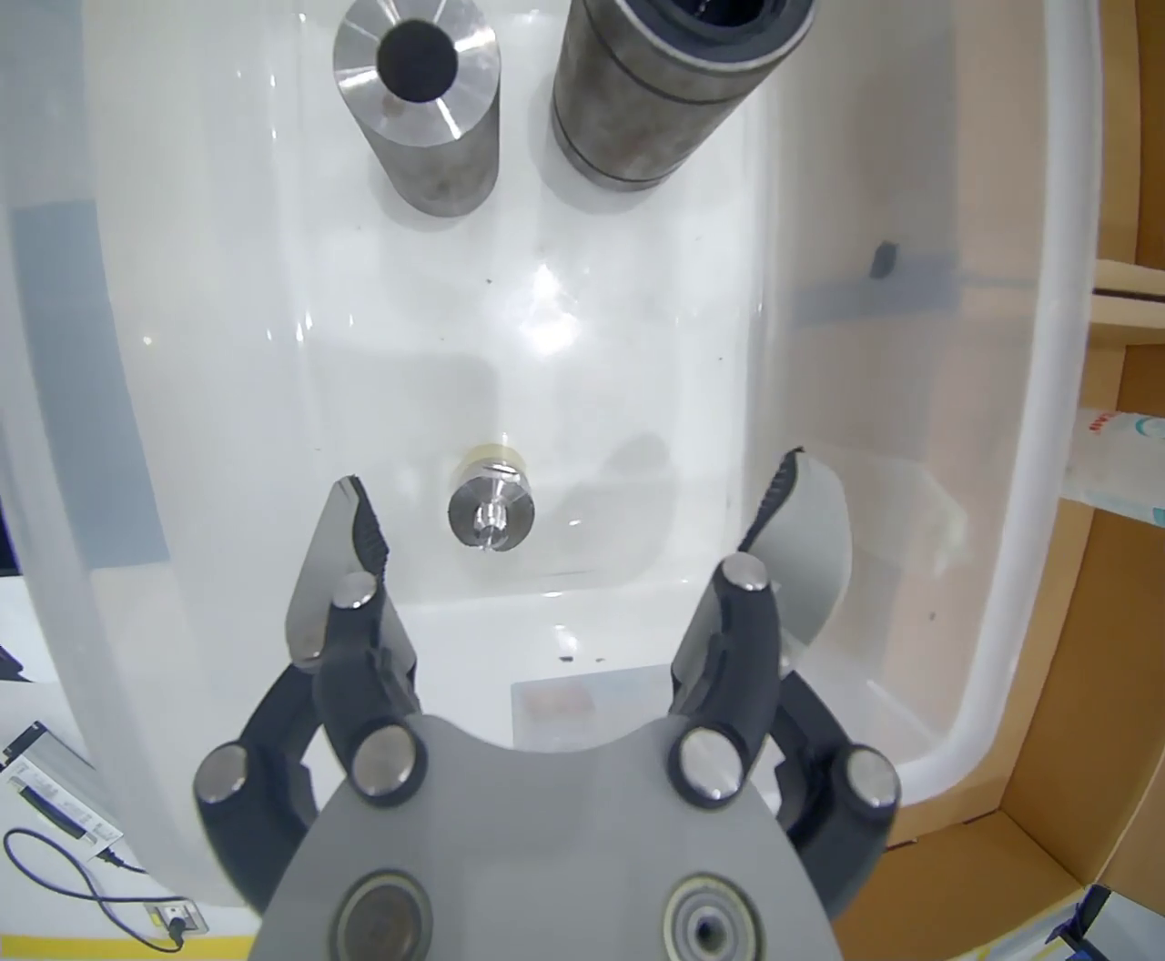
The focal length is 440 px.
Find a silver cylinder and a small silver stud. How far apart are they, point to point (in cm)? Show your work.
Silver cylinder: pixel (426, 102), depth ~ 9.8 cm
Small silver stud: pixel (490, 518), depth ~ 12.5 cm
Difference in the image plane ~ 10.1 cm
Depth difference = 12.5 - 9.8 = 2.7 cm
Distance = sqrt(difference in the image plane**2 + depth difference**2) = sqrt(10.1**2 + 2.7**2) = 10.5 cm
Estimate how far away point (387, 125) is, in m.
0.10
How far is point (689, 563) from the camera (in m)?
0.19
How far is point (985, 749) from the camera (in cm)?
9.9
